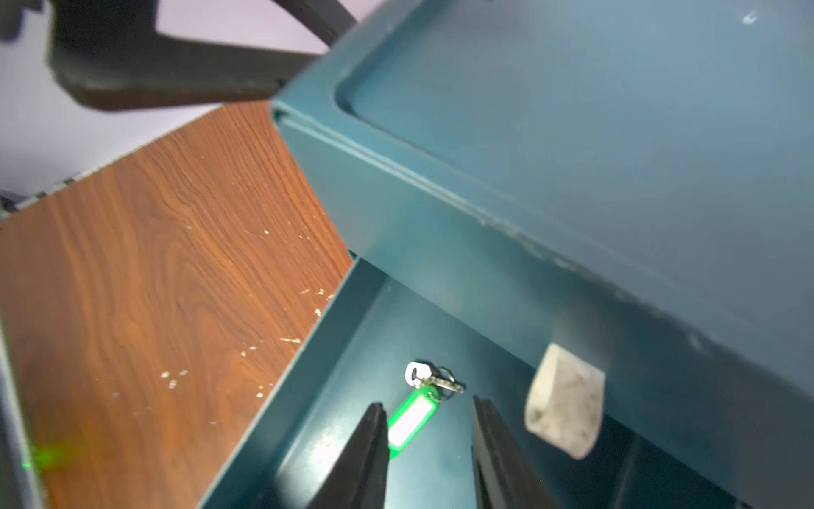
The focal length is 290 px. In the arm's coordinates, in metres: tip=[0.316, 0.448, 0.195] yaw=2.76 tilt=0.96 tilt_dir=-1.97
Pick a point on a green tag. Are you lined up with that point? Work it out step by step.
Green tag: at (411, 419)
Spot straight below the gripper: (407, 419)
Gap right in the picture ≈ 0.003 m
Gap up in the picture ≈ 0.000 m
Picture right, in the arm's axes = (cos(yaw), sin(yaw)) = (cos(2.76), sin(2.76)) = (-0.928, 0.372)
Picture up, in the arm's axes = (-sin(yaw), cos(yaw)) = (-0.372, -0.928)
Move = gap right × picture right + gap up × picture up = 0.003 × (-0.928, 0.372) + 0.000 × (-0.372, -0.928) = (-0.003, 0.001) m
Goal = tip + move = (0.316, 0.448) + (-0.003, 0.001) = (0.313, 0.449) m
Length of the move = √((-0.003)² + 0.001²) = 0.003 m
Lined up (within 0.02 m)? 0.003 < 0.02, so yes
